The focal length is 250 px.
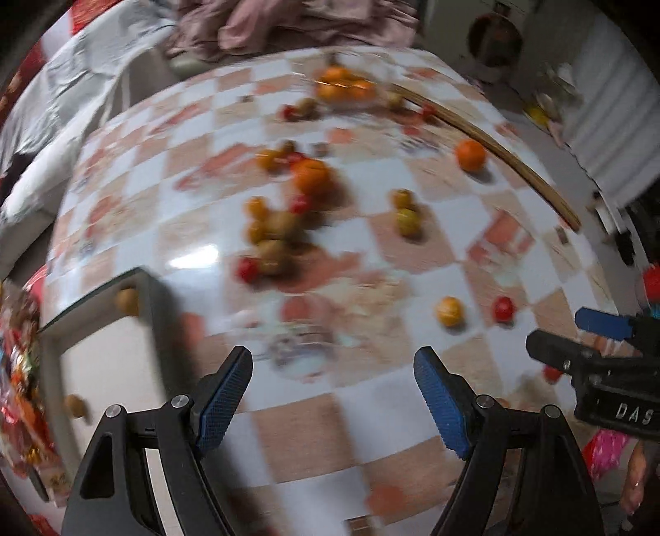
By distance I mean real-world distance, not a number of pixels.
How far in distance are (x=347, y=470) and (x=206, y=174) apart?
0.304 m

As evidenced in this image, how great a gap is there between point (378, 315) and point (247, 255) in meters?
0.116

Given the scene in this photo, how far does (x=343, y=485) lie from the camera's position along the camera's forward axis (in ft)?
0.469

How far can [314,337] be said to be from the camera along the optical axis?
0.593ft

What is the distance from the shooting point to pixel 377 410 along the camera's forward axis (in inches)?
6.45

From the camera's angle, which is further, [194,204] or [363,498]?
[194,204]

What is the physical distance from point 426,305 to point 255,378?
0.463 ft

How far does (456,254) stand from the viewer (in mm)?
204

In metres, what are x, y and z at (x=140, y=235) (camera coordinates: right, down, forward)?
(-0.201, -0.049, 0.209)

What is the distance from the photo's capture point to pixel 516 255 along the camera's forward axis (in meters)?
0.206

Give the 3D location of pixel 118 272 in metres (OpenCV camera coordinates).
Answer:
(-0.223, -0.009, 0.195)

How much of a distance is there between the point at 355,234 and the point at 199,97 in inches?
14.51

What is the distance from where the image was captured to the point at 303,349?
0.584 feet

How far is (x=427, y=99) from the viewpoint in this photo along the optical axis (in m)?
0.273

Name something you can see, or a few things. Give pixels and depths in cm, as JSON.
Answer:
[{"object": "orange", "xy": [470, 154], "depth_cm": 21.5}, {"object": "grey tray", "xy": [149, 305], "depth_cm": 15.4}]

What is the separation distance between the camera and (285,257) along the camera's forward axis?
184mm

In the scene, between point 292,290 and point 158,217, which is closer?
point 292,290

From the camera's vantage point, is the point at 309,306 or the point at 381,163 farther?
the point at 381,163
